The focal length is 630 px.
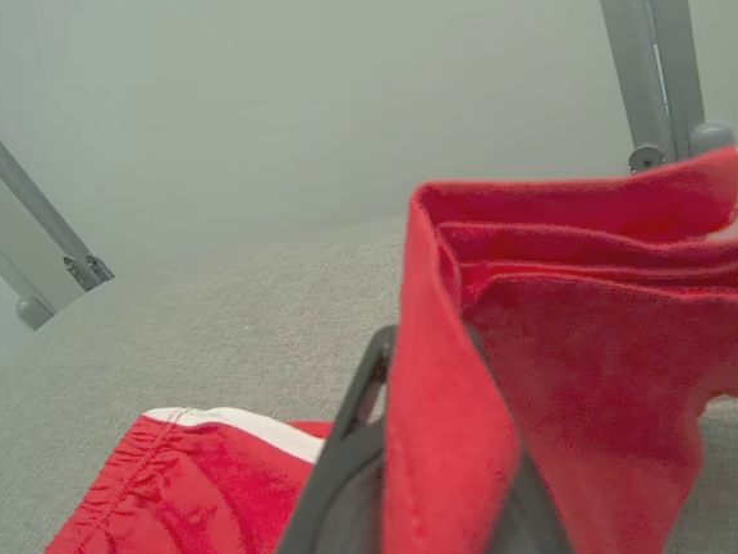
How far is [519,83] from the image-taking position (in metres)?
0.66

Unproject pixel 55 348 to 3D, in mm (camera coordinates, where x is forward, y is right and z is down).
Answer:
(544, -265, 61)

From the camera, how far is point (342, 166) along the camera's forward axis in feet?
2.70

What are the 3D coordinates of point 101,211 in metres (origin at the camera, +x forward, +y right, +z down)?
(1.109, -0.458, -0.112)

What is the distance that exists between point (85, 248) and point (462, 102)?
0.82 meters

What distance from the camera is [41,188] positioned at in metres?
1.14

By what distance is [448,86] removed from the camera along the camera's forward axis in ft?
2.26

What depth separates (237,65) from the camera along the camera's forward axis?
2.593 ft

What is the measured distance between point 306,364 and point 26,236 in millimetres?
1014

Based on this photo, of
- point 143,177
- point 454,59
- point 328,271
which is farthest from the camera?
point 143,177

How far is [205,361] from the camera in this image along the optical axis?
39.4 centimetres

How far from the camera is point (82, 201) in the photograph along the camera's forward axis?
3.644ft

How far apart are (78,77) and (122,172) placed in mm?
155

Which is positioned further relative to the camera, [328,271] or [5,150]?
[5,150]

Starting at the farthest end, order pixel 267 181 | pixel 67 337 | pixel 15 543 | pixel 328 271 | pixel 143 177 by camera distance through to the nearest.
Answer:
1. pixel 143 177
2. pixel 267 181
3. pixel 67 337
4. pixel 328 271
5. pixel 15 543

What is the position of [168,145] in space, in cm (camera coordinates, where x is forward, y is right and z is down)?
(93.4, -29.0, -19.1)

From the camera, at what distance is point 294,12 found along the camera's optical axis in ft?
2.33

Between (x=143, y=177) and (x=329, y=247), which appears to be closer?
(x=329, y=247)

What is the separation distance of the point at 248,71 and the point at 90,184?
43.9 centimetres

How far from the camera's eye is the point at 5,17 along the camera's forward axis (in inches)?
35.54

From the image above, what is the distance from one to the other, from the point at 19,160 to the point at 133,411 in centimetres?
90.0

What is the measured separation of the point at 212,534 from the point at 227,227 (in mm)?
820

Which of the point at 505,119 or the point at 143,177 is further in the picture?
the point at 143,177
